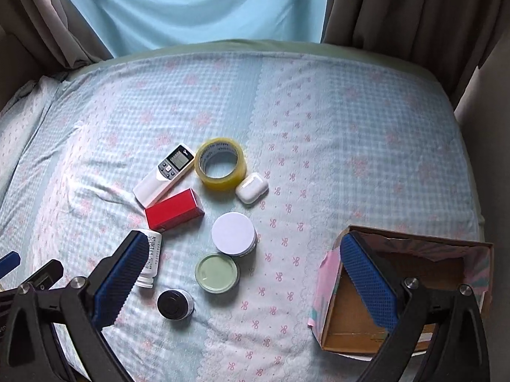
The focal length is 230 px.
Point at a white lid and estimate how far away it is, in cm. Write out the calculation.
Position in the image: (233, 230)
Endpoints: (223, 214), (243, 253)
Size in pixels = sqrt((243 - 223)^2 + (253 - 214)^2) = 44 px
Actual size ≈ 6.9 cm
Depth = focal length * actual size / size in pixels = 230 * 6.9 / 44 = 36.1 cm
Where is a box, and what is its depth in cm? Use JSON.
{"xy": [340, 321], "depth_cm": 28.6}
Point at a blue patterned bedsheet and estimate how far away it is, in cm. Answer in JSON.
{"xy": [350, 142], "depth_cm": 43.5}
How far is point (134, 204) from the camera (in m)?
0.443
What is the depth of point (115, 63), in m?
0.732
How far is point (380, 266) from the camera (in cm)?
7.9
